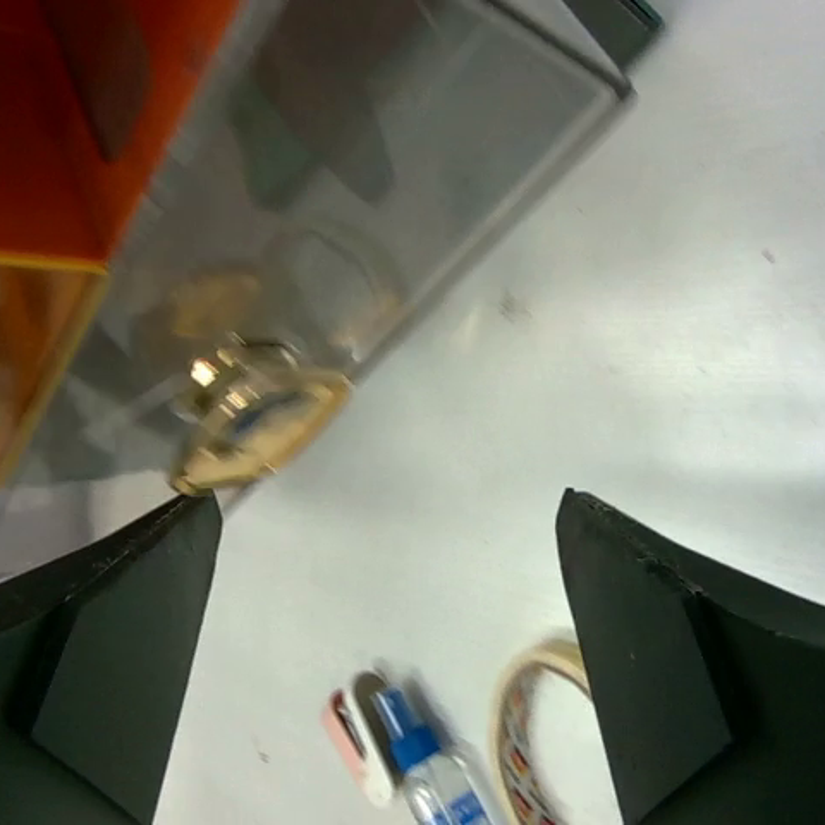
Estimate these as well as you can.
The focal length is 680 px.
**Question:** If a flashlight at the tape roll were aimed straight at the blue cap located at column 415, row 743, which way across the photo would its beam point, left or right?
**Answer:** Left

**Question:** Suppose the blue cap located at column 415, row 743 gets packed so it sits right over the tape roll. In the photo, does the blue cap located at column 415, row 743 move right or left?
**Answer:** Right

